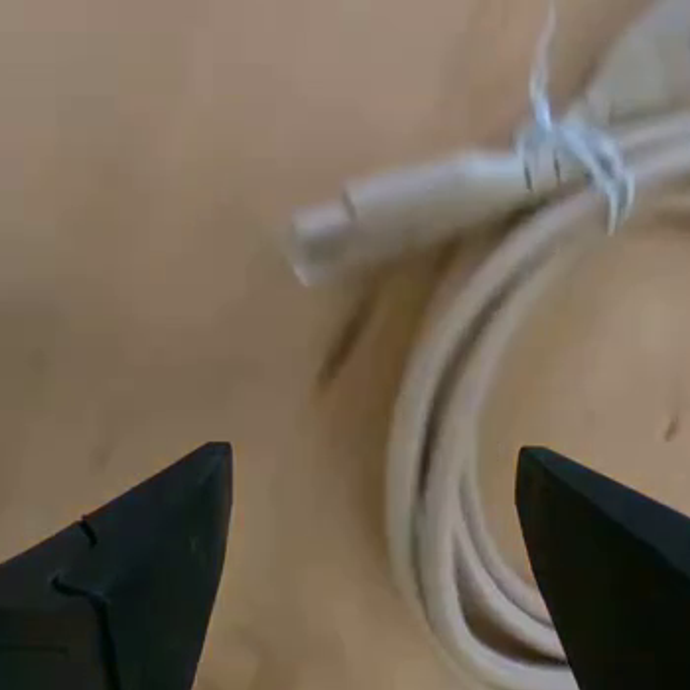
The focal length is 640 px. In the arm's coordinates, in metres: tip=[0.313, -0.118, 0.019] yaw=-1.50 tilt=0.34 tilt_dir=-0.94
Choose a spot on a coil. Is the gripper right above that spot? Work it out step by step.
Coil: at (436, 454)
Where the gripper would land: (324, 430)
Error right in the picture ≈ 0.019 m
Error up in the picture ≈ -0.003 m
Picture right, in the arm's axes = (cos(yaw), sin(yaw)) = (cos(-1.50), sin(-1.50)) = (0.071, -0.997)
Picture up, in the arm's axes = (-sin(yaw), cos(yaw)) = (0.997, 0.071)
Move = error right * picture right + error up * picture up = 0.019 * (0.071, -0.997) + (-0.003) * (0.997, 0.071) = (-0.002, -0.019) m
New position = tip + move = (0.313, -0.118) + (-0.002, -0.019) = (0.311, -0.137) m
Length of the move = sqrt((-0.002)^2 + (-0.019)^2) = 0.019 m
Lined up (within 0.02 m)? 0.019 < 0.02, so yes
